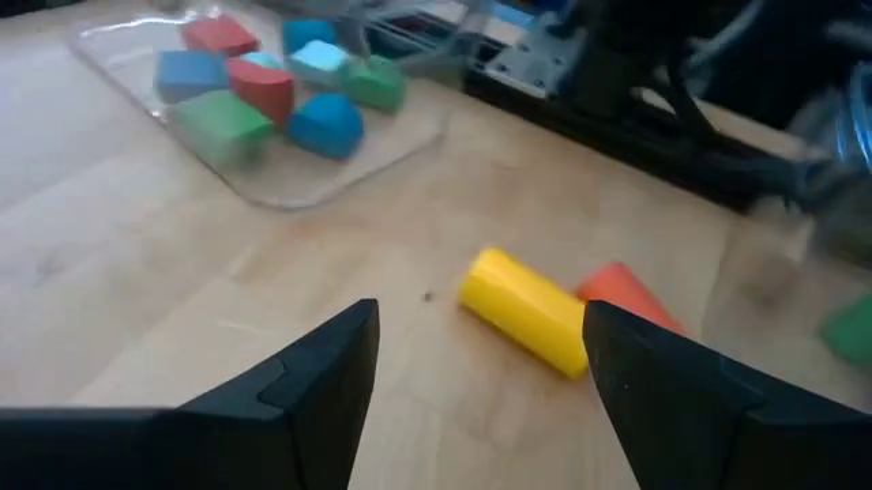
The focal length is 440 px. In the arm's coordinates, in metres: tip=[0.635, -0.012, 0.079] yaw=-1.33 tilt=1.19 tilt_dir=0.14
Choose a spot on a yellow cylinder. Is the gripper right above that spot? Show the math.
Yellow cylinder: pixel (525, 309)
Where the gripper would land: (420, 448)
Error right in the picture ~ 0.037 m
Error up in the picture ~ 0.049 m
Picture right, in the arm's axes = (cos(yaw), sin(yaw)) = (cos(-1.33), sin(-1.33)) = (0.238, -0.971)
Picture up, in the arm's axes = (-sin(yaw), cos(yaw)) = (0.971, 0.238)
Move = error right * picture right + error up * picture up = 0.037 * (0.238, -0.971) + 0.049 * (0.971, 0.238) = (0.056, -0.024) m
New position = tip + move = (0.635, -0.012) + (0.056, -0.024) = (0.691, -0.036) m
Length of the move = sqrt(0.056**2 + (-0.024)**2) = 0.061 m
Lined up (within 0.02 m)? 0.061 >= 0.02, so no
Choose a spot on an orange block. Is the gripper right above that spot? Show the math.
Orange block: pixel (627, 294)
Where the gripper would land: (420, 448)
Error right in the picture ~ 0.084 m
Error up in the picture ~ 0.060 m
Picture right, in the arm's axes = (cos(yaw), sin(yaw)) = (cos(-1.33), sin(-1.33)) = (0.238, -0.971)
Picture up, in the arm's axes = (-sin(yaw), cos(yaw)) = (0.971, 0.238)
Move = error right * picture right + error up * picture up = 0.084 * (0.238, -0.971) + 0.060 * (0.971, 0.238) = (0.078, -0.067) m
New position = tip + move = (0.635, -0.012) + (0.078, -0.067) = (0.713, -0.079) m
Length of the move = sqrt(0.078**2 + (-0.067)**2) = 0.103 m
Lined up (within 0.02 m)? 0.103 >= 0.02, so no
